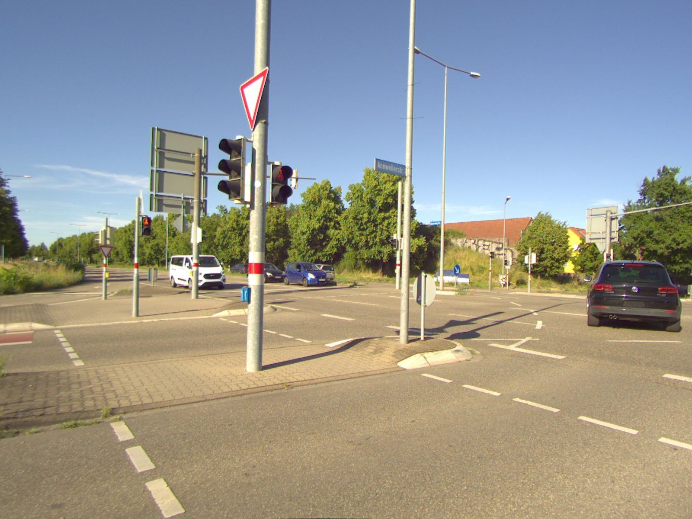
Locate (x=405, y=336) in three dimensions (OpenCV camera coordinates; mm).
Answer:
(1113, 1386, 8077)

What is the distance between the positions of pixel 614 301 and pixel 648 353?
8.49 ft

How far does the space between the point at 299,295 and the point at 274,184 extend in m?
13.0

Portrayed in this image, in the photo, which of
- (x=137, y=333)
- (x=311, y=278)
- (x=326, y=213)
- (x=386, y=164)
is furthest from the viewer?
(x=326, y=213)

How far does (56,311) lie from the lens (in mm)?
12394

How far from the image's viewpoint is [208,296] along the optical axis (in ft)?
56.3

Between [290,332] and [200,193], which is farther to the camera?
[200,193]

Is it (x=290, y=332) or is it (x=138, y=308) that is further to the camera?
(x=138, y=308)

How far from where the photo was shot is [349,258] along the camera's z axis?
5240 centimetres

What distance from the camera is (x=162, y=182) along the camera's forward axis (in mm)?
17549

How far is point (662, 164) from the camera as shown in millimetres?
49796

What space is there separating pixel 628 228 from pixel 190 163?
4910 centimetres

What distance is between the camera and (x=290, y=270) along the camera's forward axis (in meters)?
28.6

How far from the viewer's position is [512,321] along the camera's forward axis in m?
11.4

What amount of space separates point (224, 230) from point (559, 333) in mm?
68115

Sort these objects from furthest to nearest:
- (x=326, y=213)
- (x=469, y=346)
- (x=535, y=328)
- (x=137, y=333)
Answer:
(x=326, y=213) → (x=535, y=328) → (x=137, y=333) → (x=469, y=346)

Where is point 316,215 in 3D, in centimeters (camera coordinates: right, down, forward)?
(-372, -531, 5295)

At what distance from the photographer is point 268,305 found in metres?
14.0

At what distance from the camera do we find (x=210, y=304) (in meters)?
14.5

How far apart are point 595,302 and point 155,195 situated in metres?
15.9

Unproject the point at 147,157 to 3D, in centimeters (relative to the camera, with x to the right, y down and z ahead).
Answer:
(-820, -404, 1721)

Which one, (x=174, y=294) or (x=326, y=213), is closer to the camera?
(x=174, y=294)

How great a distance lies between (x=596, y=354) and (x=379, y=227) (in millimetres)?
37806
